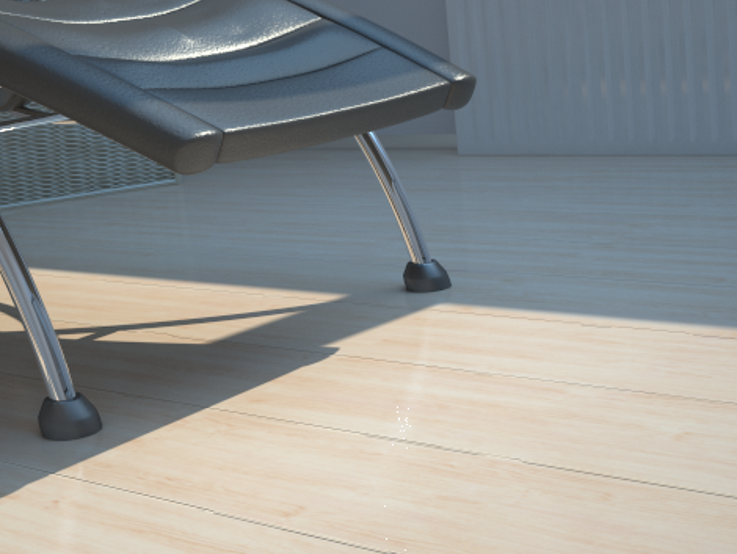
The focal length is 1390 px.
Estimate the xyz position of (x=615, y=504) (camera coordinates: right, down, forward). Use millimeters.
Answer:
(227, 210, 1317)

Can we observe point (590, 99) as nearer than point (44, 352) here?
No

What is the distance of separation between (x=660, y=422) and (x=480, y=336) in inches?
17.5

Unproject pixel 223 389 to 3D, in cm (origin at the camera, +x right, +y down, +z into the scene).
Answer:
(-19, 15, 179)

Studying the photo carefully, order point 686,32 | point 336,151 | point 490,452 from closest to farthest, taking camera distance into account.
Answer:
point 490,452, point 686,32, point 336,151

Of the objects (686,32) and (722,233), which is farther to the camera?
(686,32)

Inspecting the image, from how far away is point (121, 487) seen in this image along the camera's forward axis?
4.81 feet

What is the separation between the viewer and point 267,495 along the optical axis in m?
1.41

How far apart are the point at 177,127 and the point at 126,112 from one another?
7 cm

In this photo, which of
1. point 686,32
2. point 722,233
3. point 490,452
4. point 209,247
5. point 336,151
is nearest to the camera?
point 490,452

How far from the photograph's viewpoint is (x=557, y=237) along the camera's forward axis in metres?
2.55

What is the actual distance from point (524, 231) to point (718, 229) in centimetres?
35

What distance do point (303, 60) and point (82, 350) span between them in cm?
54

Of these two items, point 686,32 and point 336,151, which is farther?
point 336,151

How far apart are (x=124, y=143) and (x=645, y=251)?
1.08 meters

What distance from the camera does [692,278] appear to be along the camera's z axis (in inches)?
84.9

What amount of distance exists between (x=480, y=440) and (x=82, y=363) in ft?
2.31

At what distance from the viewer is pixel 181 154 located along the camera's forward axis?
5.13ft

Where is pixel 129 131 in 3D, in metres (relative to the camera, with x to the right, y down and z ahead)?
(-0.28, -0.17, 1.59)

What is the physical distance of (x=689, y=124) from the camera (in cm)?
335

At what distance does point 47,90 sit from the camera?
1640 millimetres

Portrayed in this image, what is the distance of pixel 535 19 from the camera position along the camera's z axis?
353cm

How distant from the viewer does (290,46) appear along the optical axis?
197 cm
